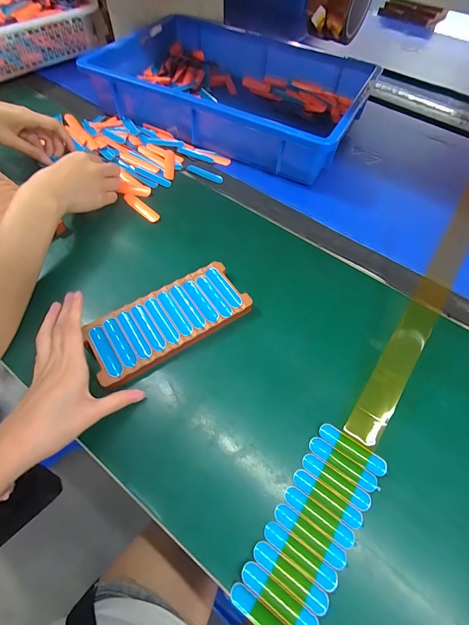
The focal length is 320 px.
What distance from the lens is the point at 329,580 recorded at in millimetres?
241

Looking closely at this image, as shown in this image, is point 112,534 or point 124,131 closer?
point 124,131

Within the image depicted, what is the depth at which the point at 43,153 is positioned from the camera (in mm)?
486

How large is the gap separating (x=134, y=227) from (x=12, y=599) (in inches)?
32.10

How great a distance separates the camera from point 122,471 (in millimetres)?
281

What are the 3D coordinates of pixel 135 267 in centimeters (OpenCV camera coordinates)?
(-12.3, -5.7, 39.5)

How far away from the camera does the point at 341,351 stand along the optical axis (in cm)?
34.2

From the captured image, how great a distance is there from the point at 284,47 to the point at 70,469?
1.03 m

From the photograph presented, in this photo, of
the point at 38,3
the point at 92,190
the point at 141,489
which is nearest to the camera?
the point at 141,489

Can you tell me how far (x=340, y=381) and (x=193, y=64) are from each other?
67.6cm

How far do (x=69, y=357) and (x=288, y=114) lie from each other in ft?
1.90

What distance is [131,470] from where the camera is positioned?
0.923 feet

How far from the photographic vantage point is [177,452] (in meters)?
0.29

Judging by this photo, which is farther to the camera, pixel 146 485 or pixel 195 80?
pixel 195 80

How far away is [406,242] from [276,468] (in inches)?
13.67

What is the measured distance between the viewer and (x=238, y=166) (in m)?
0.51

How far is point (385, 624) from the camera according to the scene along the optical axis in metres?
0.23

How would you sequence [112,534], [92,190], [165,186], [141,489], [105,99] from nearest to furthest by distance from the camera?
[141,489]
[92,190]
[165,186]
[105,99]
[112,534]

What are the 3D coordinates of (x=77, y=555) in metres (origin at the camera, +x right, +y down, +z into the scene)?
(-0.371, 0.574, 0.752)

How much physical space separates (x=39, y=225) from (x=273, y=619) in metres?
0.41

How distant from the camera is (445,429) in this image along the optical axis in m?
0.31

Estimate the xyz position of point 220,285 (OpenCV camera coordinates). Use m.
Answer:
(-0.016, -0.031, 0.365)

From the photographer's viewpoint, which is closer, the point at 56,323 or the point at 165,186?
the point at 56,323
